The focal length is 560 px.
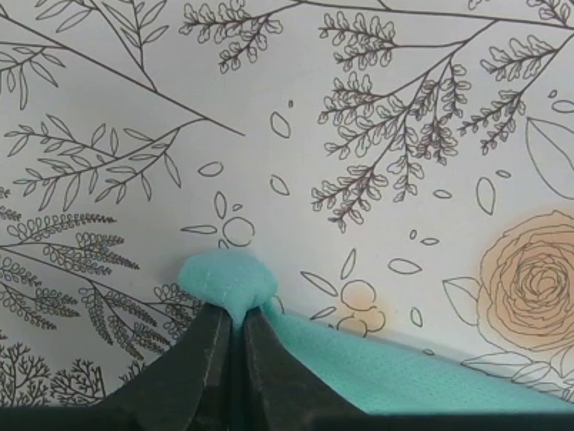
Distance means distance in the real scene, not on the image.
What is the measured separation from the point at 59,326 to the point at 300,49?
9.7 cm

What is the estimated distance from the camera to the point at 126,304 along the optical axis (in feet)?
0.486

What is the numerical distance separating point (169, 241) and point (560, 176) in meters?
0.103

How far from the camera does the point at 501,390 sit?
0.158 meters

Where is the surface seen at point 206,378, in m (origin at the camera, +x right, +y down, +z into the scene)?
(-0.014, 0.028, 0.092)

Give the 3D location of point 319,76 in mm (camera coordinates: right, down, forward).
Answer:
(8, -34, 142)

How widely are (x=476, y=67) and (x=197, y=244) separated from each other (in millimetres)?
83

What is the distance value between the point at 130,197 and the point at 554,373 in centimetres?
12.7

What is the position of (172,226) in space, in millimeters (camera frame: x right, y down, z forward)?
(-30, 3, 145)

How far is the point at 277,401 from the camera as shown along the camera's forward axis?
80 millimetres

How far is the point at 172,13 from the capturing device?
0.136 m

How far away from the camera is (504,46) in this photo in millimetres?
144

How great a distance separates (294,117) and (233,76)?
0.060 ft

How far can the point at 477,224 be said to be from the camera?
151 millimetres

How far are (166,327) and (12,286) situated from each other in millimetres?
43

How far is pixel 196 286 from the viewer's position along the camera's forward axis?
14.6cm

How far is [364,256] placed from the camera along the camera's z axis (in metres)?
0.150

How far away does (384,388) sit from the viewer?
15.5 cm
